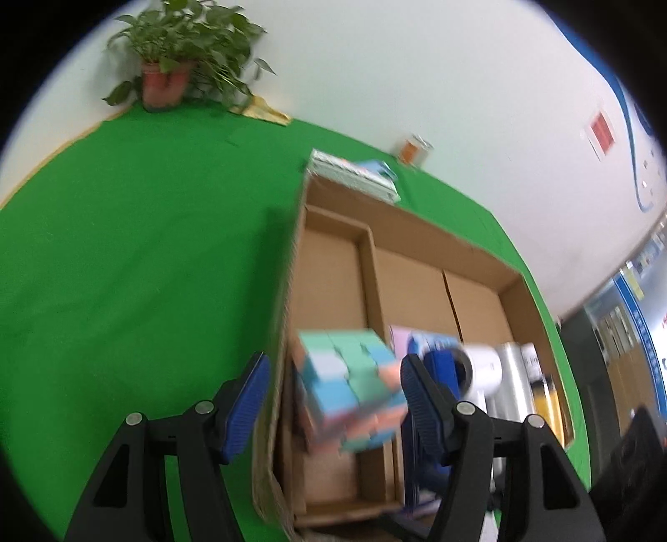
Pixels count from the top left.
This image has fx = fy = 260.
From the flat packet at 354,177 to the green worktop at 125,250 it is 38.3 centimeters.
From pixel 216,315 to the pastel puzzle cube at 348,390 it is 15.5 centimeters.
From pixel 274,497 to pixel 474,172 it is 104.0 centimeters.
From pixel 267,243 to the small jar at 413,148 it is 61.5 centimeters.
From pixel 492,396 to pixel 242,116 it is 76.0 centimeters.
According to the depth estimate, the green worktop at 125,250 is 20.7 centimeters from the camera.
